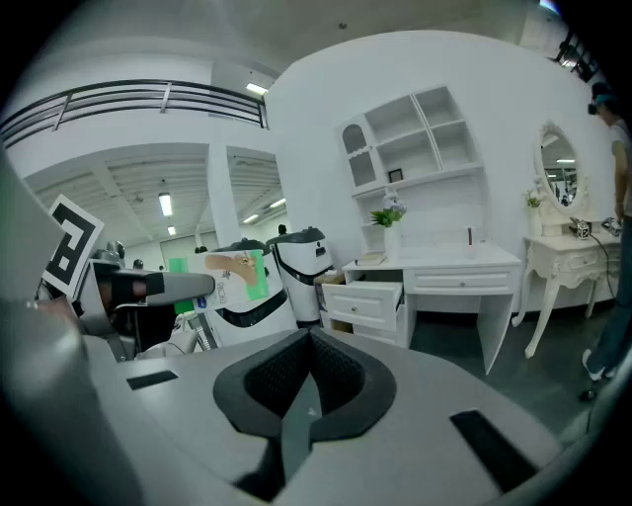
Input: Checking: how far is pixel (239, 133) from my camera right now (m)? A rough figure will do.
Output: 1.6 metres
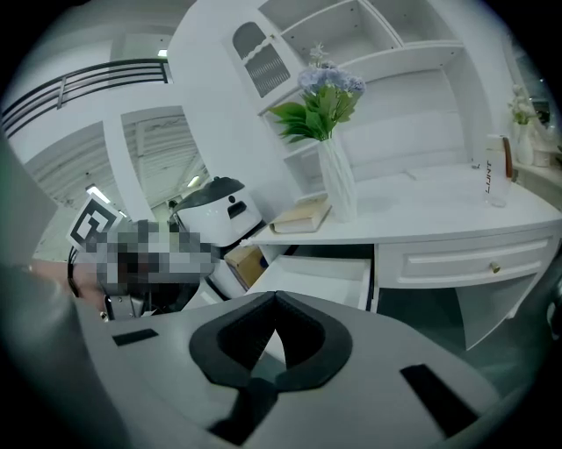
Input: Checking: how far is pixel (241, 142) from my camera right now (m)? A rough figure will do.
Output: 1.0 metres
